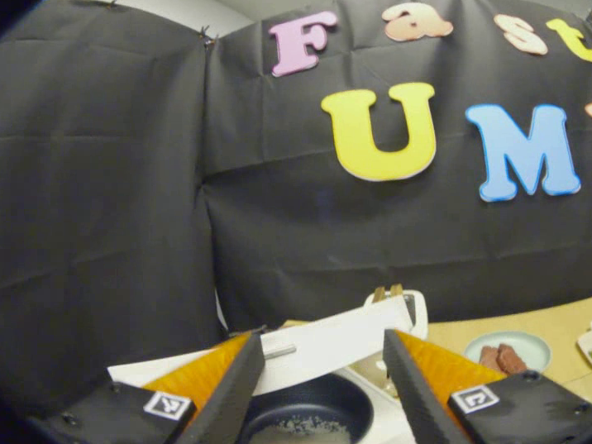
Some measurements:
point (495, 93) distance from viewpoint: 50.2 cm
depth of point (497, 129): 52.4 cm
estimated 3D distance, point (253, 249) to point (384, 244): 44.3 cm
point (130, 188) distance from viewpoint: 72.5 cm
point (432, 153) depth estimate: 62.3 cm
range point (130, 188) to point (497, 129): 111.7 cm
